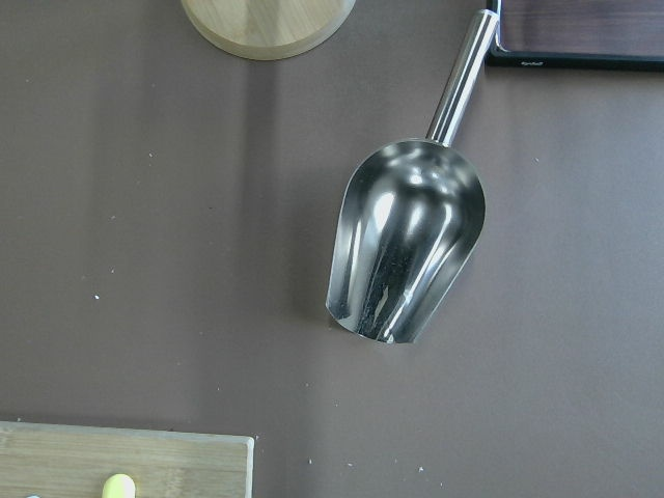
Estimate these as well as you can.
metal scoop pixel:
(x=408, y=249)
